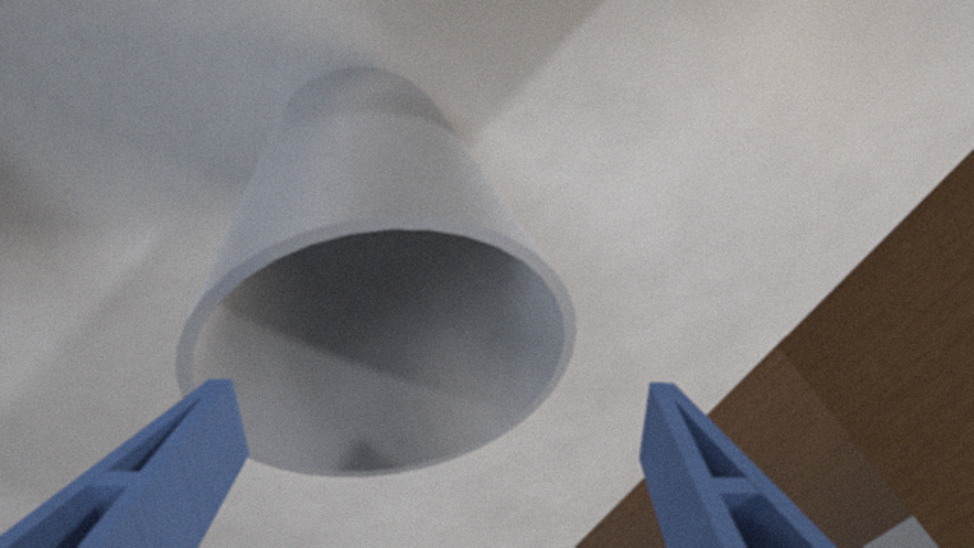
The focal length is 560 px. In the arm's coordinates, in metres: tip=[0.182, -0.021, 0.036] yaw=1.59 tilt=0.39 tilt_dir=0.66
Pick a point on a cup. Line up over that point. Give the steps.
Cup: at (381, 305)
Spot straight below the gripper: (384, 118)
Offset right in the picture ~ -0.011 m
Offset up in the picture ~ -0.047 m
Picture right, in the arm's axes = (cos(yaw), sin(yaw)) = (cos(1.59), sin(1.59)) = (-0.019, 1.000)
Picture up, in the arm's axes = (-sin(yaw), cos(yaw)) = (-1.000, -0.019)
Move = offset right * picture right + offset up * picture up = -0.011 * (-0.019, 1.000) + (-0.047) * (-1.000, -0.019) = (0.047, -0.010) m
New position = tip + move = (0.182, -0.021) + (0.047, -0.010) = (0.229, -0.031) m
Length of the move = sqrt(0.047**2 + (-0.010)**2) = 0.048 m
Lined up already (within 0.02 m)? 0.048 >= 0.02, so no
